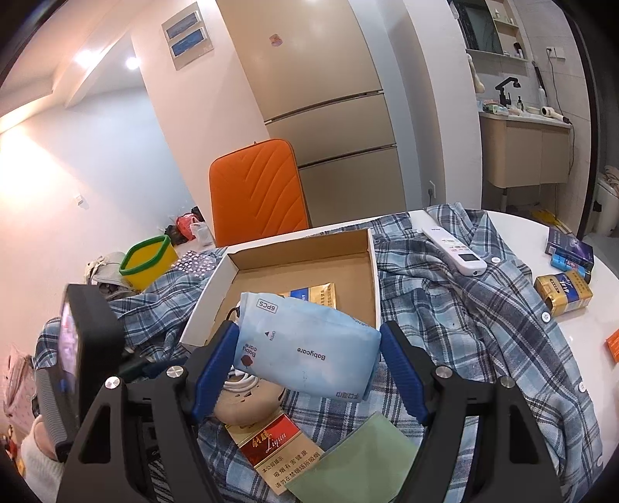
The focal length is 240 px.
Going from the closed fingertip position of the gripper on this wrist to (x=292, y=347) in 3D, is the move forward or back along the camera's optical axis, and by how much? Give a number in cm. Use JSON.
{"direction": "back", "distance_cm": 1.9}

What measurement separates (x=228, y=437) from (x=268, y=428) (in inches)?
2.15

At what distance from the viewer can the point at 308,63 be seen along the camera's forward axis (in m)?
0.709

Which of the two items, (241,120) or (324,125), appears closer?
(324,125)

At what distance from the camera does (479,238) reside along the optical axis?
0.280 meters

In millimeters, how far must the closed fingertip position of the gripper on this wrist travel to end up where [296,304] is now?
18

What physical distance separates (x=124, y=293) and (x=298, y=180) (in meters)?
0.512

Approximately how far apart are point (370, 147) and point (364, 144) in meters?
0.030

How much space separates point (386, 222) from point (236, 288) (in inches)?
11.27

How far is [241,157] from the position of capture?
62.6cm

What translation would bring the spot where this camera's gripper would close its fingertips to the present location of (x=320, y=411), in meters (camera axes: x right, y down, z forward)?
(0.009, 0.105, 0.063)

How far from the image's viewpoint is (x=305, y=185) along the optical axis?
1.057 metres

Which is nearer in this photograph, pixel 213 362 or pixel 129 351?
pixel 213 362

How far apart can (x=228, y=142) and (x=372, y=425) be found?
1.699 meters

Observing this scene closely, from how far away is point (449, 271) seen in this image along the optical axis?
245mm

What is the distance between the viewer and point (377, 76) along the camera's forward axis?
0.715 m

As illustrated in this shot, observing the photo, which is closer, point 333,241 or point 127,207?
point 333,241

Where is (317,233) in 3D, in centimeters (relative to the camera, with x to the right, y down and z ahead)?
(1.5, -5.3, 45.3)

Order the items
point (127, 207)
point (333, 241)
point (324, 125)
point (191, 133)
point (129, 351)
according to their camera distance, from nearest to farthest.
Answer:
point (129, 351), point (333, 241), point (324, 125), point (191, 133), point (127, 207)

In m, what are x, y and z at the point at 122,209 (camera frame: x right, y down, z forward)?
(-2.244, -0.615, 2.161)

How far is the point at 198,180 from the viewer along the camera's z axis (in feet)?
5.302

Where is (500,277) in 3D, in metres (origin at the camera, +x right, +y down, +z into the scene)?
(0.220, 0.019, 0.209)

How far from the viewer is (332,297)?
0.910ft

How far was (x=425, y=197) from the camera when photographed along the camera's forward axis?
1454 millimetres

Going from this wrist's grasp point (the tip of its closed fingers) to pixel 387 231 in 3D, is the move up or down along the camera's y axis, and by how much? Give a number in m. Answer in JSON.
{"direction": "up", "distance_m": 0.087}

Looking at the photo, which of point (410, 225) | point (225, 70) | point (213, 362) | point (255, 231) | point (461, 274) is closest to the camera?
point (213, 362)

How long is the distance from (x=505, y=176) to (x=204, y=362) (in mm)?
1495
